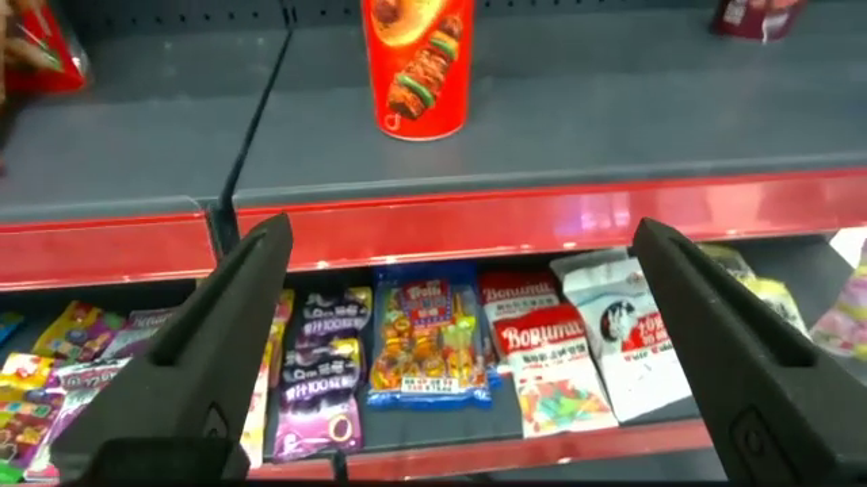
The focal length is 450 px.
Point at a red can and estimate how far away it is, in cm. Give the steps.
Position in the image: (416, 68)
Edges: (370, 70), (469, 70)
Size in pixels = 469 − 370 = 99 px
Real size ≈ 6.2 cm
Distance from the camera = focal length × real size / size in pixels = 450 × 6.2 / 99 = 28.2 cm
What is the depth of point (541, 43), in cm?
41.7
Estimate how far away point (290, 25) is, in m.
0.47
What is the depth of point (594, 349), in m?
0.62
